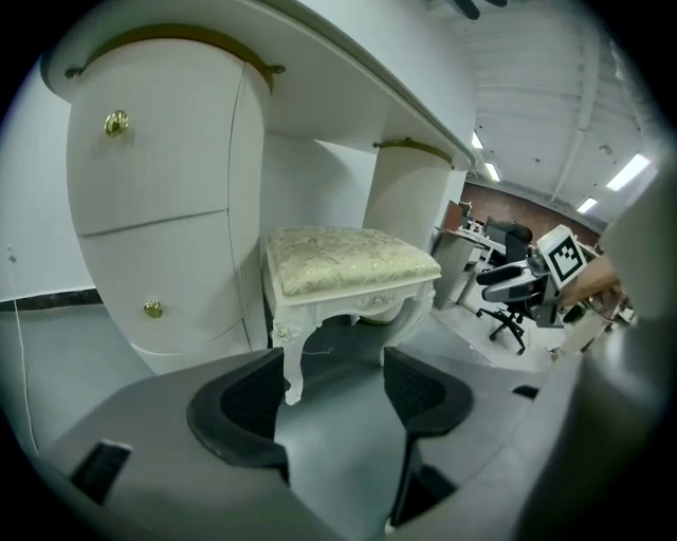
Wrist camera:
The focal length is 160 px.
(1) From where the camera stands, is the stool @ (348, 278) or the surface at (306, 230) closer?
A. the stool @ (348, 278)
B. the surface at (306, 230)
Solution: A. the stool @ (348, 278)
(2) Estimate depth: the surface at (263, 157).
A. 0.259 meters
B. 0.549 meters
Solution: B. 0.549 meters
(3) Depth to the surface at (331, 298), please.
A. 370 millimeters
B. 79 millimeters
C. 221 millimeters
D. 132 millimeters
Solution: C. 221 millimeters
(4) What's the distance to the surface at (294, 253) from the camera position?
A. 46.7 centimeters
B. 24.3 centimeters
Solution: B. 24.3 centimeters
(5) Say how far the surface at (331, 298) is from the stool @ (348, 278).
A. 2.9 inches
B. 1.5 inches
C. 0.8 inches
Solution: B. 1.5 inches
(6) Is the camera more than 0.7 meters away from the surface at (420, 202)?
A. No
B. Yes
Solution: A. No
